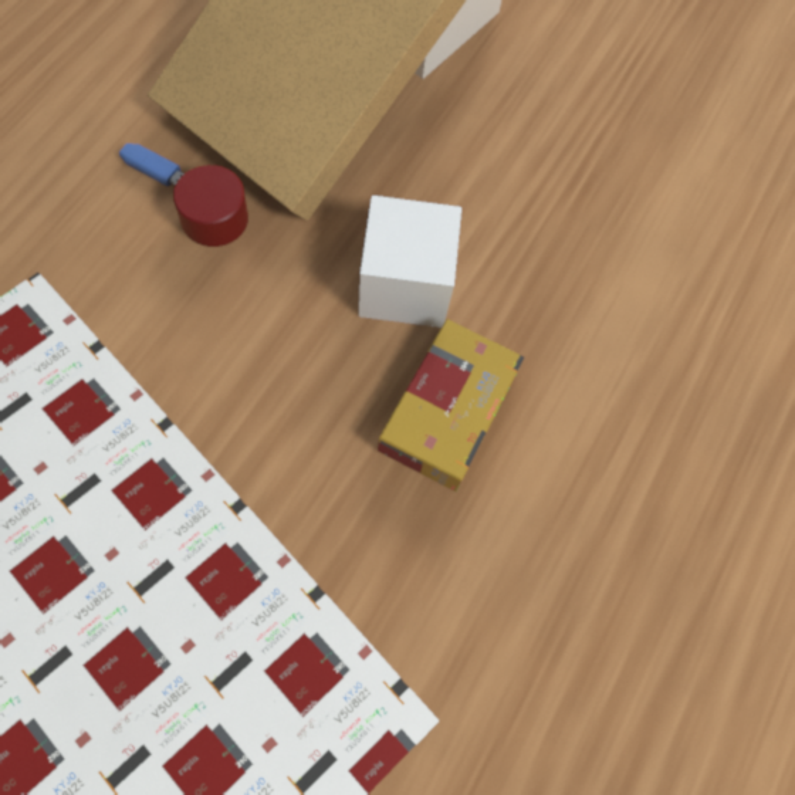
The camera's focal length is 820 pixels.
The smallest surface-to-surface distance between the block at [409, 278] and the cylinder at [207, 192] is 0.066 meters.
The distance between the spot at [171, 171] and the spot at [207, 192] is 0.038 meters.
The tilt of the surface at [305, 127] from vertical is 62°.
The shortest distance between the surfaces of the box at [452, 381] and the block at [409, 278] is 0.005 meters.
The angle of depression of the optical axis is 68°.
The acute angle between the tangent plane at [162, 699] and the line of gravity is 90°.
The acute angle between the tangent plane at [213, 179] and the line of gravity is 90°.
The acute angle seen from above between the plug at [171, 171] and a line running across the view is 29°.
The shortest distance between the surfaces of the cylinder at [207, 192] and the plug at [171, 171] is 0.008 meters.
